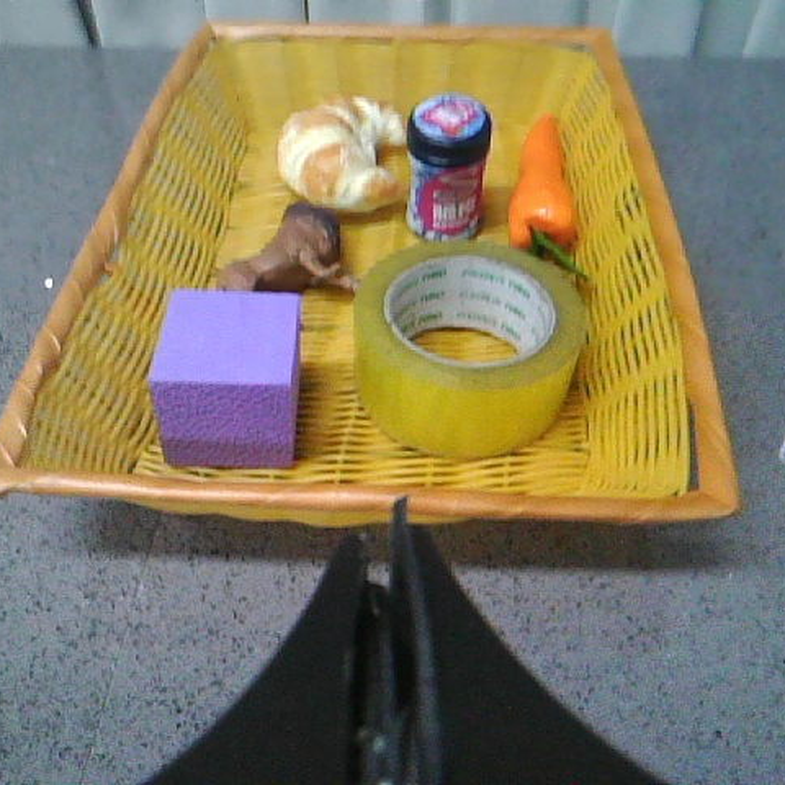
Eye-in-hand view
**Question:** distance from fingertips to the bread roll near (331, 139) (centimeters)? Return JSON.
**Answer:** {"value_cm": 41.9}

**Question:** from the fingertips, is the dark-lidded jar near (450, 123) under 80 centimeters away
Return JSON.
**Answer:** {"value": true}

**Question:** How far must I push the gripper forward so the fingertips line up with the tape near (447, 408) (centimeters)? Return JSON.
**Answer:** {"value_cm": 23.0}

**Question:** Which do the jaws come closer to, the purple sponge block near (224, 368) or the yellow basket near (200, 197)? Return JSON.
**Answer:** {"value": "purple sponge block"}

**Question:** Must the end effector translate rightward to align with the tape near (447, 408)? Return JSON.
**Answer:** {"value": true}

